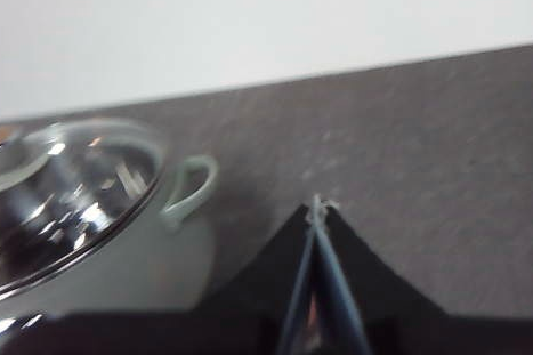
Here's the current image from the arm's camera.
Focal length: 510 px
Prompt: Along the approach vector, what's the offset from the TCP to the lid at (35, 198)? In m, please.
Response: 0.302 m.

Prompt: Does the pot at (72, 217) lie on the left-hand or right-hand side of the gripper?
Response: Left.

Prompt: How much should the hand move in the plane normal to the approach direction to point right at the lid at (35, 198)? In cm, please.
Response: 26.2 cm left, then 17.1 cm down.

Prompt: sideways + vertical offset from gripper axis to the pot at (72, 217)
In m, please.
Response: 0.236 m left, then 0.197 m down.

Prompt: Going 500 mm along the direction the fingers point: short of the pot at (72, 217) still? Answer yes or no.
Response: No.

